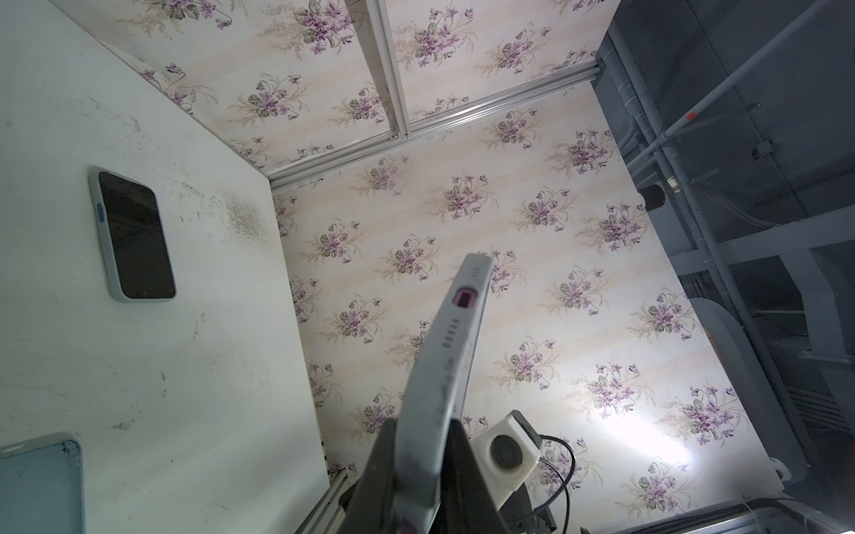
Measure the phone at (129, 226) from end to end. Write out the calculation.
Real span ≈ 15.0 cm
Edges: (119, 175), (145, 301)
Apparent span = √((145 − 119)² + (301 − 175)²) = 129 px
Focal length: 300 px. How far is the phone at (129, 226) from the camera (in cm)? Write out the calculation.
Depth = focal length × real span ÷ apparent span = 300 × 15.0 ÷ 129 = 34.9 cm
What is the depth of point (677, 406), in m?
0.706
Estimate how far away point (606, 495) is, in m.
0.684
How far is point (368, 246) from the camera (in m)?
0.830
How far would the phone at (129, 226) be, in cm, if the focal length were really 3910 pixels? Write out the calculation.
Depth = focal length × real span ÷ apparent span = 3910 × 15.0 ÷ 129 = 454.7 cm
